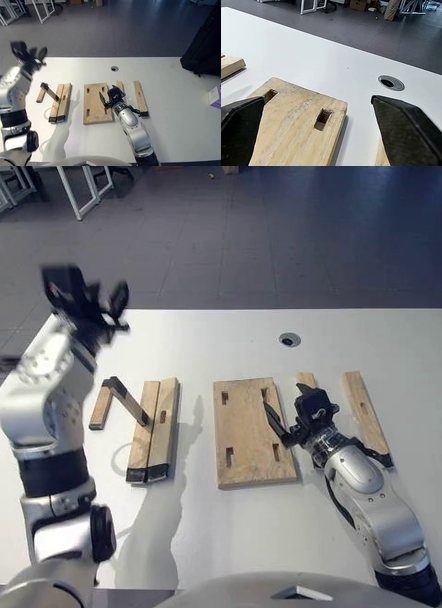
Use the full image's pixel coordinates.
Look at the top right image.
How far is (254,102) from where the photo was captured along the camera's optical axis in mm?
83

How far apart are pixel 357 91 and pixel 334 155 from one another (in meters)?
0.15

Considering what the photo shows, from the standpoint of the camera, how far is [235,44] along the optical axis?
389 millimetres

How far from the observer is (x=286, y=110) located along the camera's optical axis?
0.20 m

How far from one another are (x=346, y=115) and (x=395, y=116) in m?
0.18

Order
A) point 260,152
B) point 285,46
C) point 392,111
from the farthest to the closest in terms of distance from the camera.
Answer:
point 285,46
point 260,152
point 392,111

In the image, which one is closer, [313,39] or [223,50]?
[223,50]

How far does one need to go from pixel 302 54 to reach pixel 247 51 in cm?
13.5

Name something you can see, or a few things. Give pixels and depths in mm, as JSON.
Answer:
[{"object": "seat board", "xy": [291, 132], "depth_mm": 178}]

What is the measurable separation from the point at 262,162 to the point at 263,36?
407 mm

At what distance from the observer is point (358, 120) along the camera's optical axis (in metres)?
0.25

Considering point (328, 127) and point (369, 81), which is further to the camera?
point (369, 81)

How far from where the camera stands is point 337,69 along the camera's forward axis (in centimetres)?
37.4

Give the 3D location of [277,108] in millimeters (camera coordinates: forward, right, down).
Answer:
(205, -73, 34)

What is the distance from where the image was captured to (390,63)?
17.71 inches

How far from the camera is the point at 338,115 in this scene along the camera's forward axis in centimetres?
21.5

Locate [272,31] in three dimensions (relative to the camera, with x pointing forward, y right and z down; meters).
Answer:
(0.501, -0.193, -0.169)

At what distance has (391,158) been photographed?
0.08m
